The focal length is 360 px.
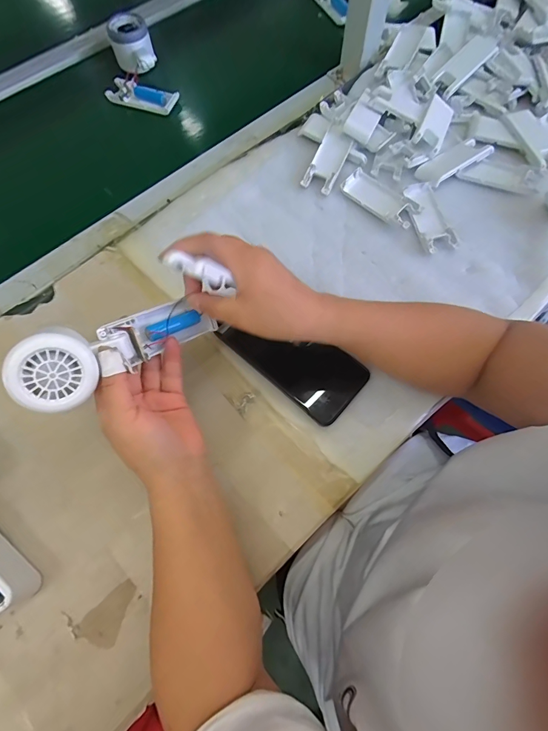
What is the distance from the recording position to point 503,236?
0.434 meters

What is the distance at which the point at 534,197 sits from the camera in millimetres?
435

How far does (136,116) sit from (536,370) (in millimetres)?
608

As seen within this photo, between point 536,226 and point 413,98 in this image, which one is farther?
point 413,98

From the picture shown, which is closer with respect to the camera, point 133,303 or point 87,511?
point 87,511

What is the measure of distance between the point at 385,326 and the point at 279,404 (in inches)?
5.33

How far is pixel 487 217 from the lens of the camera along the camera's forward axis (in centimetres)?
43.8

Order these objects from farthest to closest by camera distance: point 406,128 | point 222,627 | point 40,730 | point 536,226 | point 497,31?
point 497,31
point 406,128
point 536,226
point 40,730
point 222,627

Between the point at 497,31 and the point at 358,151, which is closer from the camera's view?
the point at 358,151

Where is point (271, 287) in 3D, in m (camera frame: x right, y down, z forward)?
(-0.002, -0.061, 0.281)

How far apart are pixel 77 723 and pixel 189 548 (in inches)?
7.41

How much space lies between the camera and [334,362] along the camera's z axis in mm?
378

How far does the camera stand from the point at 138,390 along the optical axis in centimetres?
31.5

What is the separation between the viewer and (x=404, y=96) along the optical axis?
0.492 m

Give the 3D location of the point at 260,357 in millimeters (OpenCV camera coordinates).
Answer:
(-15, -9, 385)

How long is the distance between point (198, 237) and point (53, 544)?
312mm

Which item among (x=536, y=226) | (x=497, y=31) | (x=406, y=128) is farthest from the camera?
(x=497, y=31)

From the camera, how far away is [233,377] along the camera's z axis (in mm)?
390

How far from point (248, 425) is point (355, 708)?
0.758ft

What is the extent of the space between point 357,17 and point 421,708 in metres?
0.742

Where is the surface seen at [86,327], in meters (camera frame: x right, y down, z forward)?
(-0.215, -0.044, 0.413)

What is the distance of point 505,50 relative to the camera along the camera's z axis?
1.745 feet

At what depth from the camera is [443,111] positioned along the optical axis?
494 mm
